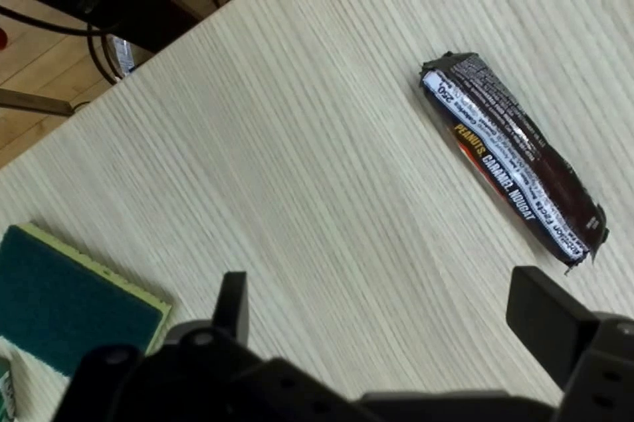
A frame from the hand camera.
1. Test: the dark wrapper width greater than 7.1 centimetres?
No
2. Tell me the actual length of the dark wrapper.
12.3 centimetres
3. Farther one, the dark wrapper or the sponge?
The sponge
